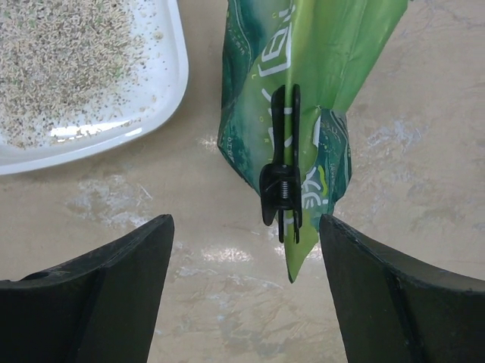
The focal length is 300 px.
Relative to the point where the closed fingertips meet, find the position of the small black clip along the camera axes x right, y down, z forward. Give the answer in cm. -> (1.8, -2.0, 0.9)
